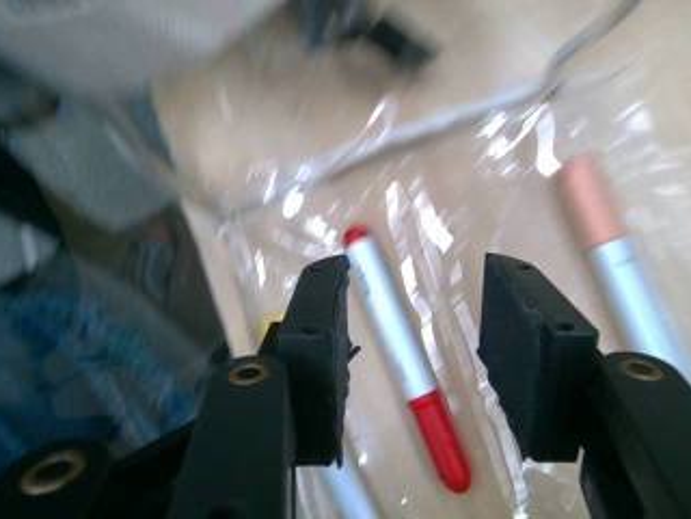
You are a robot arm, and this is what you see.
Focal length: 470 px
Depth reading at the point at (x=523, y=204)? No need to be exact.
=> Around 0.24 m.
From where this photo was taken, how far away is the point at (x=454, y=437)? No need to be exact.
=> Around 0.22 m.
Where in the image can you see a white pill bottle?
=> Not in the image.
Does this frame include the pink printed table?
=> No.
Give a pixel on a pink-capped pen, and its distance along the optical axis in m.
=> (x=612, y=260), 0.22 m
